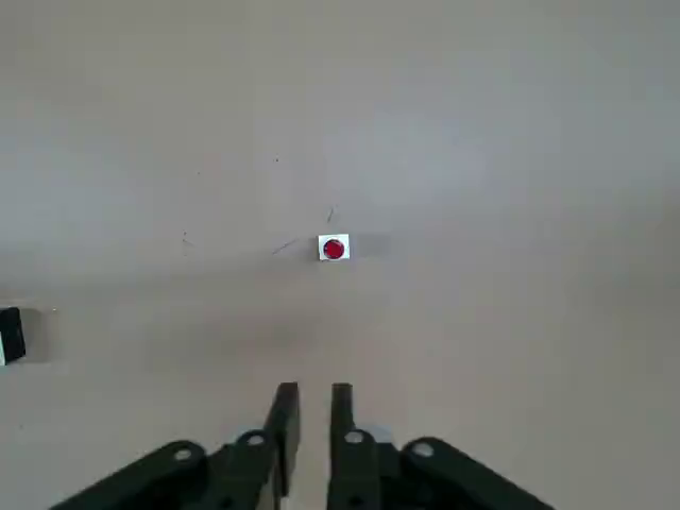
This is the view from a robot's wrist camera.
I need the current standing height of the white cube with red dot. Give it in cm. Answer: approx. 8.3 cm
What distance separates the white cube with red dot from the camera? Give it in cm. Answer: approx. 46.9 cm
